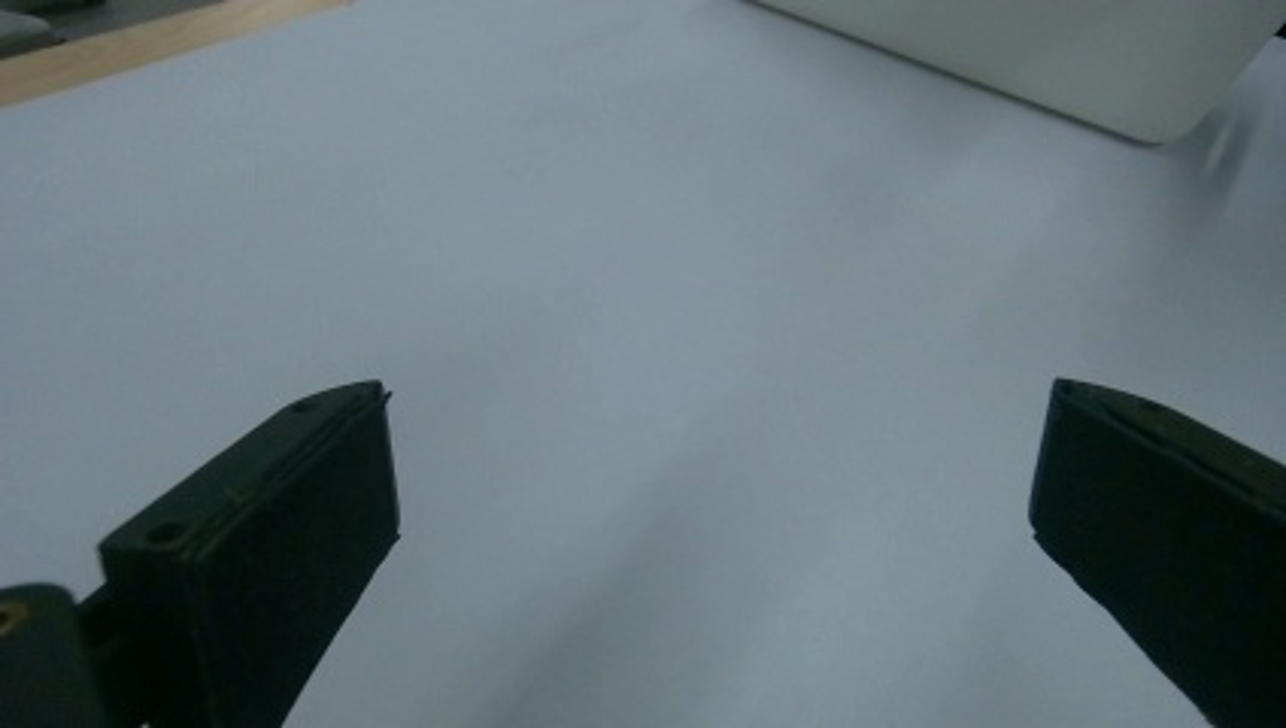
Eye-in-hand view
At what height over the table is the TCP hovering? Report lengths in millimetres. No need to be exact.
72 millimetres.
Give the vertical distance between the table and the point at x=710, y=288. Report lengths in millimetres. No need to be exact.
0 millimetres.
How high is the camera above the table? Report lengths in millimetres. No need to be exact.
164 millimetres.
